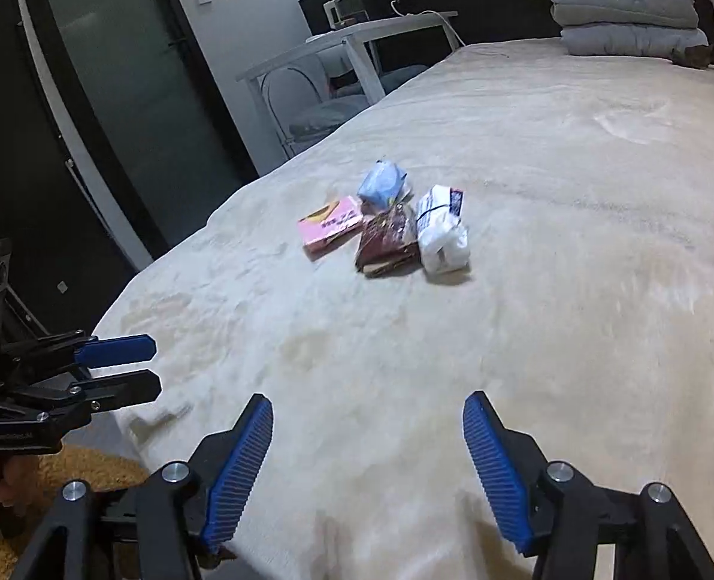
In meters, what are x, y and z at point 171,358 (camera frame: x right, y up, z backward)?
(-0.173, -0.062, -0.306)

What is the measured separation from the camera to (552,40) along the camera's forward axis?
1184 millimetres

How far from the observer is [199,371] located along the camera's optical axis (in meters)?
0.282

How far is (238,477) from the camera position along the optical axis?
0.082 m

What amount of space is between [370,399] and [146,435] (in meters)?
0.199

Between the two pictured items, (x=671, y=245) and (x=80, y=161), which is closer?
(x=671, y=245)

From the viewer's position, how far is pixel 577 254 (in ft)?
0.758

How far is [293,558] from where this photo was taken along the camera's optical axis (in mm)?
159

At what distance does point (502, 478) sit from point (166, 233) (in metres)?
1.662

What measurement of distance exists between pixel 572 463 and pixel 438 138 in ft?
1.460

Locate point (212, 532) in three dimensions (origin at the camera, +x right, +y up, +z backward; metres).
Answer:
(-0.030, -0.049, -0.059)

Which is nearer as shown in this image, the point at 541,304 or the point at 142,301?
the point at 541,304

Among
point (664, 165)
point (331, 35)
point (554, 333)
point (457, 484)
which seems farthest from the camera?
point (331, 35)

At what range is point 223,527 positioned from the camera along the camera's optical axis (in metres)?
0.065

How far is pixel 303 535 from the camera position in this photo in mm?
164

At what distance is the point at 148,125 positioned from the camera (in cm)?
128.8

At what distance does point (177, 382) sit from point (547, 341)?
0.934ft

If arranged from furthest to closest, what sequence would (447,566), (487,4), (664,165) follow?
(487,4) > (664,165) > (447,566)

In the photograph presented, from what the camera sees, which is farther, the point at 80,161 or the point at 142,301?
the point at 80,161

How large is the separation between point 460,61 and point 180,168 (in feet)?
4.107

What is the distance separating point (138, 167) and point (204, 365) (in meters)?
1.409

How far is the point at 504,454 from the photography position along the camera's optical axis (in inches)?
3.21

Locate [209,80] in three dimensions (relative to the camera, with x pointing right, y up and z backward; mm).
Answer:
(-701, 1002, -1443)
